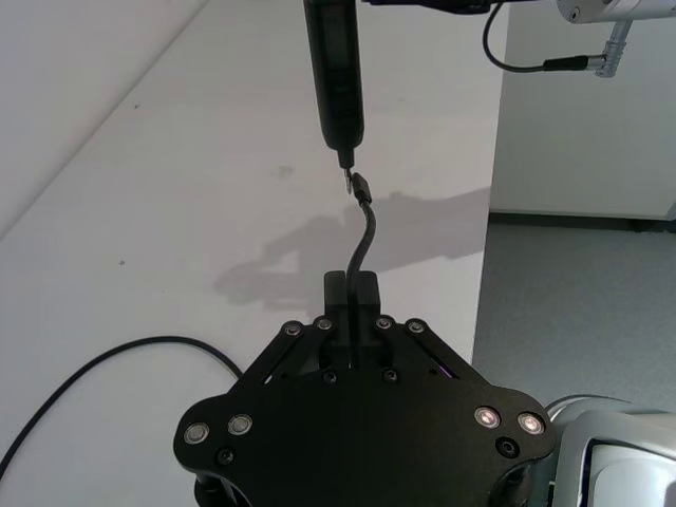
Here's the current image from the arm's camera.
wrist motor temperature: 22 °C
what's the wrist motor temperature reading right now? 22 °C
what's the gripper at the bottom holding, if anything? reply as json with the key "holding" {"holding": "black cable"}
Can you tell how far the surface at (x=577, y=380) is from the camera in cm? Around 105 cm
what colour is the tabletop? white
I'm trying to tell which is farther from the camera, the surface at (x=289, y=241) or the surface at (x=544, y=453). The surface at (x=289, y=241)
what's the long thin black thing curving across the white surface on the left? a black cable
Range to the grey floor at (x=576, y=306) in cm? Around 116 cm
